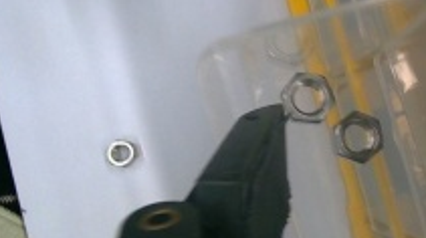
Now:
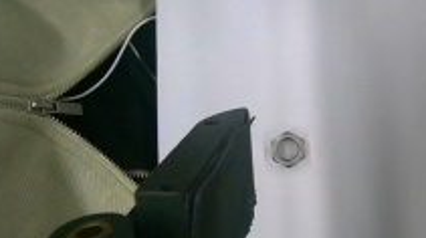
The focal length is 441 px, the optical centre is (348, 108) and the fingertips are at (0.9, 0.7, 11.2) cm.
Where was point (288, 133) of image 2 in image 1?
[118, 140]
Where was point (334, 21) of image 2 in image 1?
[142, 47]
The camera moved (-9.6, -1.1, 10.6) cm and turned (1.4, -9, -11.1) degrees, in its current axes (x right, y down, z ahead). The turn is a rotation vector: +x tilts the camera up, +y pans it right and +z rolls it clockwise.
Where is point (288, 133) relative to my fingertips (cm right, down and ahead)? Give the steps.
Same point in image 1: (118, 140)
Lens distortion: small
Corrected for the turn = (118, 140) rotated by (-1.4, 9, 11.1) degrees = (197, 113)
Parallax in x = 197 - 288 = -91 px
Pixels from centre = 197 - 348 = -151 px
Depth = (focal length × move right - pixels from centre × move ahead) / parallax = (441 × (-9.6) - (-151) × 10.6) / (-91) = (-4233.6 - (-1600.6)) / (-91) = -2633 / (-91) = 28.9 cm
Right of the camera = (x - centre x) × depth / focal length = (288 - 348) × 28.9 / 441 = -3.9 cm
Down from the camera = (y - centre y) × depth / focal length = (133 - 108) × 28.9 / 441 = 1.6 cm
From the fingertips = (right, down, depth) - fingertips = (-3.9, 1.6, 28.9) - (0.9, 0.7, 11.2) = (-4.8, 0.9, 17.7) cm
Is that point where the fingertips would close? no
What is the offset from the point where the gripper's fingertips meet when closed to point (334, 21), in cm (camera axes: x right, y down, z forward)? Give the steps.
Same point in image 1: (142, 47)
Lens distortion: small
Corrected for the turn = (142, 47) rotated by (-1.4, 9, 11.1) degrees = (235, 31)
Parallax in x = 235 - 334 = -99 px
Pixels from centre = 235 - 348 = -113 px
Depth = (focal length × move right - pixels from centre × move ahead) / parallax = (441 × (-9.6) - (-113) × 10.6) / (-99) = (-4233.6 - (-1197.8)) / (-99) = -3035.8 / (-99) = 30.7 cm
Right of the camera = (x - centre x) × depth / focal length = (334 - 348) × 30.7 / 441 = -1.0 cm
Down from the camera = (y - centre y) × depth / focal length = (21 - 108) × 30.7 / 441 = -6.1 cm
From the fingertips = (right, down, depth) - fingertips = (-1.0, -6.1, 30.7) - (0.9, 0.7, 11.2) = (-1.9, -6.8, 19.5) cm
Is that point where the fingertips would close? no
